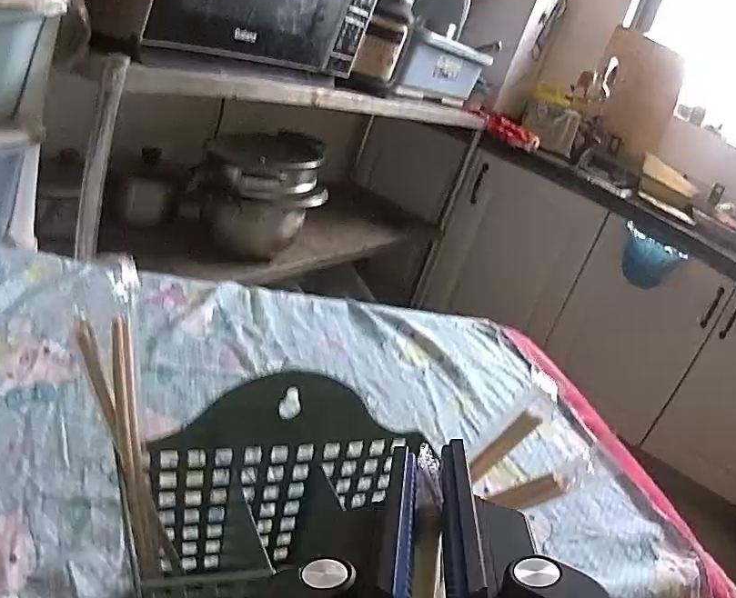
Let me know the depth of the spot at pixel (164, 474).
25.8 cm

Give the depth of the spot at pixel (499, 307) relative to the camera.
164.2 cm

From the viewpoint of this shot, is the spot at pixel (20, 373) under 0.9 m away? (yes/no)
Yes

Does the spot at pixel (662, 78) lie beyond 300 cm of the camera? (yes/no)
No

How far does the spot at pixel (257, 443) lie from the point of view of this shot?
27.4 cm

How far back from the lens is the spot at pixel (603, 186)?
140.8 cm

